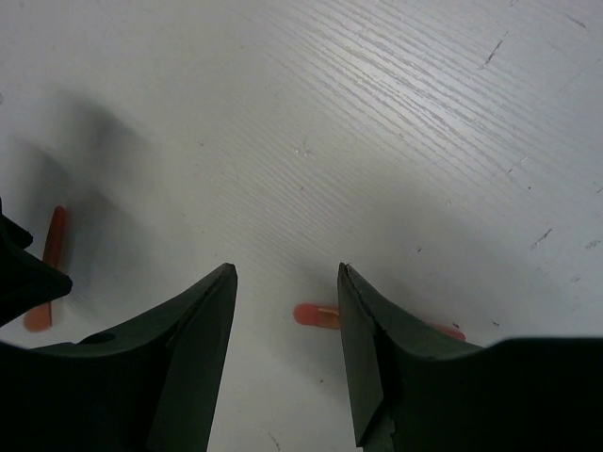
Prompt: Along the viewing direction, how far away is the spot at 417,127? Use cm. Leave out the unit.
Response: 21.1

Prompt: Work out how far the spot at 179,314 is from the spot at 124,146. Use cm. Leave out the unit.
Response: 22.1

Prompt: What distance separates the spot at 253,283 from the spot at 108,313? Use cm. Leave out the unit.
Response: 13.7

Prompt: The spot at 574,332: how much farther than the spot at 179,314? Use cm. Leave out the unit.
Response: 11.3

Prompt: The spot at 417,127 to the spot at 114,427, how far? Use cm. Leave out the unit.
Response: 20.2

Prompt: What's the distance to the spot at 114,427 from the camera position? Use cm. Leave out the unit.
Response: 5.9

